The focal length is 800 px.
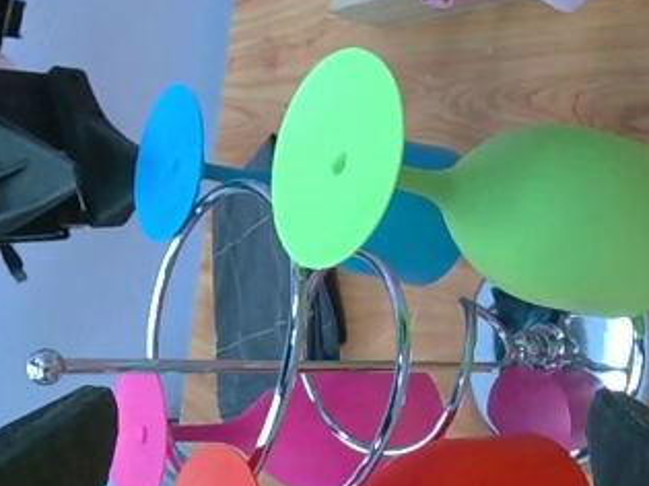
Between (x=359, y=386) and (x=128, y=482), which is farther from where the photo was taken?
(x=359, y=386)

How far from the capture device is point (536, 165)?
0.306m

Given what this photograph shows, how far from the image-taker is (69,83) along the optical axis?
19.30 inches

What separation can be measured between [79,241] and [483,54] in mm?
538

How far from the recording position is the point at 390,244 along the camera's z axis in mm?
439

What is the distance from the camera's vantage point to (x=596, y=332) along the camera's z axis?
0.442 meters

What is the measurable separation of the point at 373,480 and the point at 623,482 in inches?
8.15

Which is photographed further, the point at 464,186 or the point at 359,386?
the point at 359,386

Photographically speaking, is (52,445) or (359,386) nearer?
(52,445)

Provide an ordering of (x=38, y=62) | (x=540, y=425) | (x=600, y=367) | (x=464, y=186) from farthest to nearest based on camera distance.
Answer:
(x=38, y=62), (x=540, y=425), (x=600, y=367), (x=464, y=186)

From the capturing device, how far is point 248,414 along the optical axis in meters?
0.423

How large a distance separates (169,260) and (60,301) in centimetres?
57.4

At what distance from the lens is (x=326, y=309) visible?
2.231ft

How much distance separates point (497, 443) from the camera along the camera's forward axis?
351mm

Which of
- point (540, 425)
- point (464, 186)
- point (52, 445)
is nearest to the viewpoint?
point (52, 445)

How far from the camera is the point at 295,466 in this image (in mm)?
430

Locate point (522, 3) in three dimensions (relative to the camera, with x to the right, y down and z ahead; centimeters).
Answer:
(13.4, -16.1, 54.5)

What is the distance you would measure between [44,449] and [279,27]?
751 millimetres

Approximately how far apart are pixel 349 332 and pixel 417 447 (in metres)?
0.325

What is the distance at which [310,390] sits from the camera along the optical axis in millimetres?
414

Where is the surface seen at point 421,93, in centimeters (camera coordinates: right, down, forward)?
(7.6, -11.5, 62.7)

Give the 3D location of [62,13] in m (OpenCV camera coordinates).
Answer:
(-0.275, -0.242, 0.889)

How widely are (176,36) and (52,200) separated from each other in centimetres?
59.4
